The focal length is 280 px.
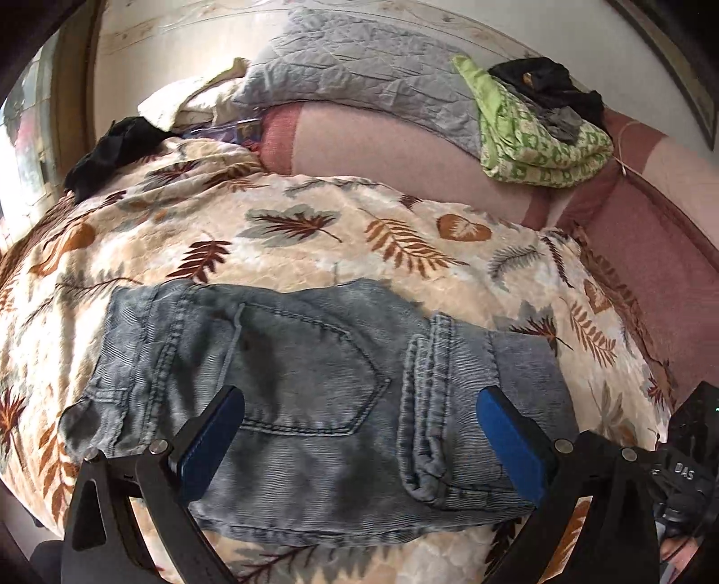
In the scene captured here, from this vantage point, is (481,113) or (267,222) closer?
(267,222)

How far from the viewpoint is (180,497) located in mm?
49

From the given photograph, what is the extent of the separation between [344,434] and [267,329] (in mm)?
101

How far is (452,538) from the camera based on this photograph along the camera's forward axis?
0.478ft

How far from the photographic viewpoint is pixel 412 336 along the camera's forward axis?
27.0 centimetres

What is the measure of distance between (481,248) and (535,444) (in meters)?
0.461

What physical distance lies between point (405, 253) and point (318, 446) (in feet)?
0.976

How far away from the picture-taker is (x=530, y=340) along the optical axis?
0.938ft

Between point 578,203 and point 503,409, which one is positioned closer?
point 503,409

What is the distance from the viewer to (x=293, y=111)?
512mm

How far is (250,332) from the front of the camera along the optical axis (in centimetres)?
20.1

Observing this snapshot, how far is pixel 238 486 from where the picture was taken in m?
0.129

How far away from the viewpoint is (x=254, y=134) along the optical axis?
0.534 metres

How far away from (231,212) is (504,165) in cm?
56.9

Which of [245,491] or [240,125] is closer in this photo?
[245,491]

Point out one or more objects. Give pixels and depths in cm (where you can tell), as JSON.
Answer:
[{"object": "leaf-patterned blanket", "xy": [315, 234], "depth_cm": 38.6}, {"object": "folded green patterned cloth", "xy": [539, 144], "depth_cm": 42.7}, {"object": "grey quilt", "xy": [360, 68]}, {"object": "pink sheet", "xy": [382, 144], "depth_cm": 54.9}, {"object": "pale blue jeans", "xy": [315, 369], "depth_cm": 20.9}, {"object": "black garment", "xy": [117, 148]}]

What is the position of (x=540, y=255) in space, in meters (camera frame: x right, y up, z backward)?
(0.404, 0.118, -0.508)

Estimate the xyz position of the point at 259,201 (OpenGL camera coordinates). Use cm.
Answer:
(-17.2, 18.7, -43.4)
